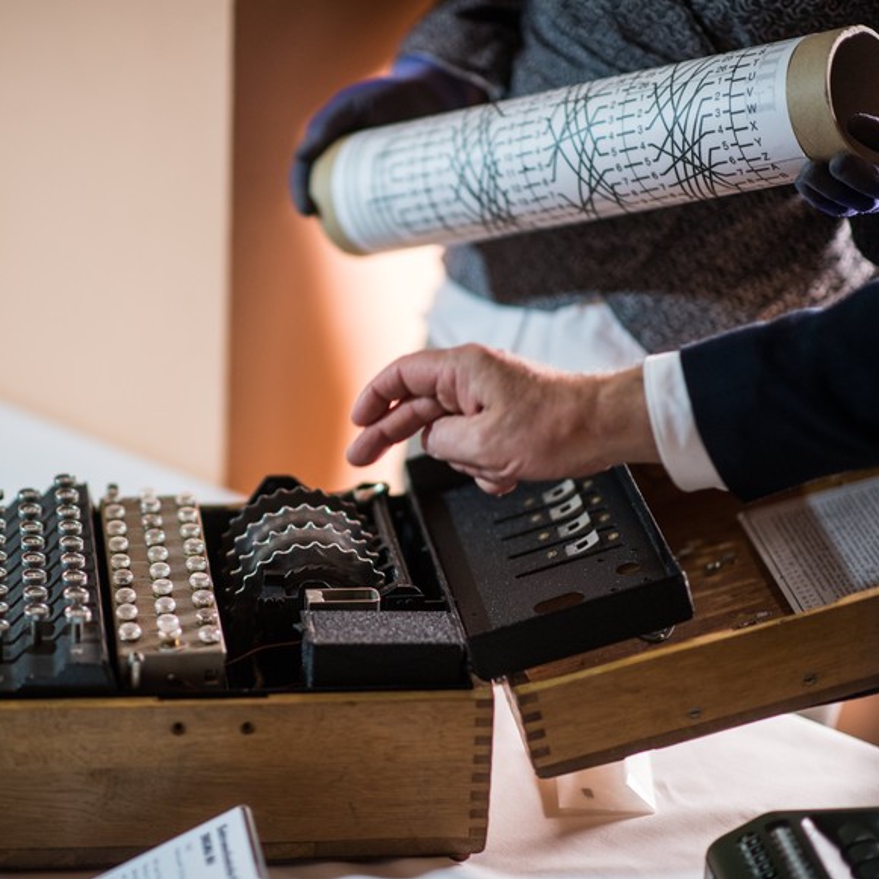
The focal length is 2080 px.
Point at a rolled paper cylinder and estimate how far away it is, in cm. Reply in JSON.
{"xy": [605, 144], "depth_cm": 128.1}
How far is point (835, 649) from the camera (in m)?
1.173
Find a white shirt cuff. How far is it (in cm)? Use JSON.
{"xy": [677, 425], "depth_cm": 116.3}
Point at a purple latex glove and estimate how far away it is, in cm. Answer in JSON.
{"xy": [377, 109], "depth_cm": 151.6}
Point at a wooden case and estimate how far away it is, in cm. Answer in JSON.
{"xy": [336, 733], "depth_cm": 114.8}
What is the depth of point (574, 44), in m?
1.411
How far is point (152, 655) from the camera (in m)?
1.147
